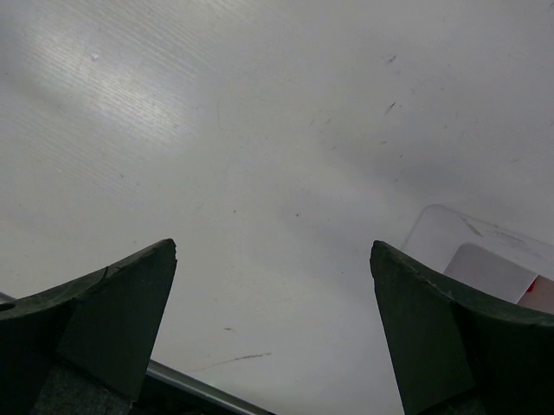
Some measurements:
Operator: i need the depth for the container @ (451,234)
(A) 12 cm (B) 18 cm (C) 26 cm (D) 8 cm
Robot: (C) 26 cm
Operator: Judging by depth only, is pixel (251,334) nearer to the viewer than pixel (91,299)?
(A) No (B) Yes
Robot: (A) No
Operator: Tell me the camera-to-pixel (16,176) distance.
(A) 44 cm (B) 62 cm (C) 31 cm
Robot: (C) 31 cm
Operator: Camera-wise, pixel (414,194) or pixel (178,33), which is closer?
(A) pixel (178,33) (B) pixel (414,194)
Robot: (A) pixel (178,33)
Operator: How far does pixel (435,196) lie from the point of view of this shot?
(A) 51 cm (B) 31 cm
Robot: (B) 31 cm
